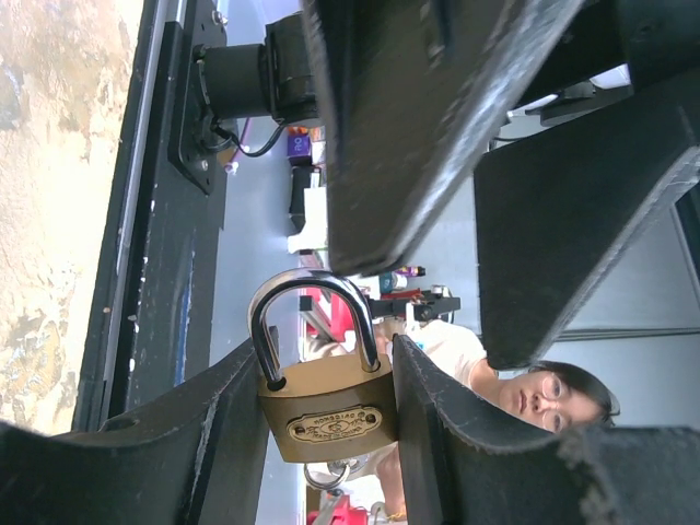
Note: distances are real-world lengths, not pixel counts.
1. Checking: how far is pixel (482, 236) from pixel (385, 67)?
6.8 centimeters
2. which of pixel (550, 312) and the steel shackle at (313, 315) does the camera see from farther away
the steel shackle at (313, 315)
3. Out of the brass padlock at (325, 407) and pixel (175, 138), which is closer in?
the brass padlock at (325, 407)
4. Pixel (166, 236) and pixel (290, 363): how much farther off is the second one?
36.1 centimeters
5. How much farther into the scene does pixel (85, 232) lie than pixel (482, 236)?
11.2 centimeters
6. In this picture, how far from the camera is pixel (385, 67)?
7.6 centimeters
